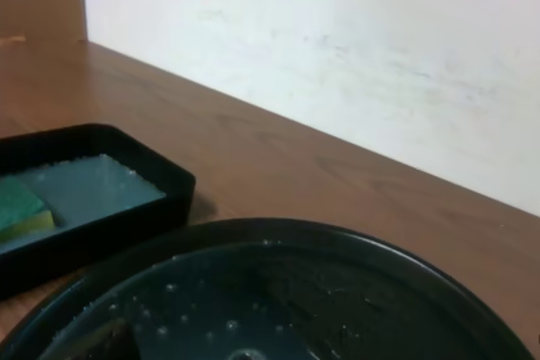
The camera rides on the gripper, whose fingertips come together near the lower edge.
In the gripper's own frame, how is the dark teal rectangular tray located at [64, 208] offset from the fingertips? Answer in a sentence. In the end effector's own frame, reaching the dark teal rectangular tray located at [64, 208] takes a move of 0.253 metres left, 0.105 metres down and 0.277 metres forward.
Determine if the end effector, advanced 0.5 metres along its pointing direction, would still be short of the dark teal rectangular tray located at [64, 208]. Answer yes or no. No.
